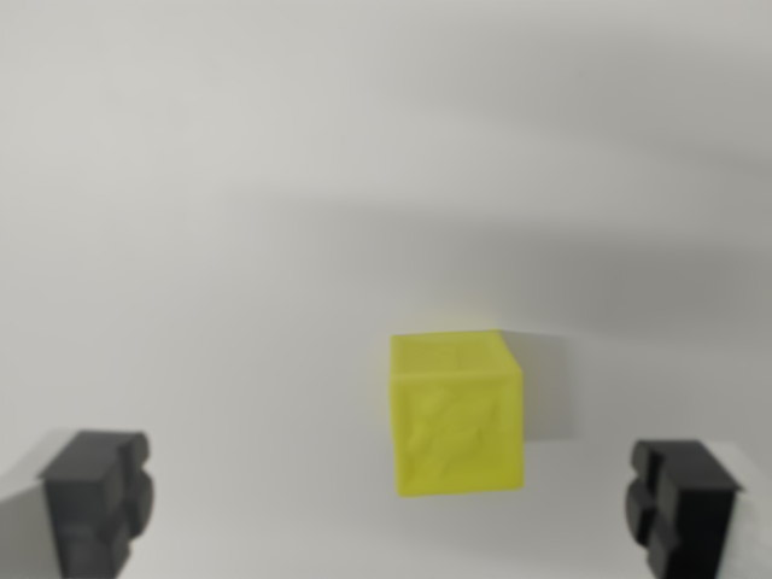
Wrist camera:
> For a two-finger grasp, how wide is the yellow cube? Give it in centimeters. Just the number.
5.3
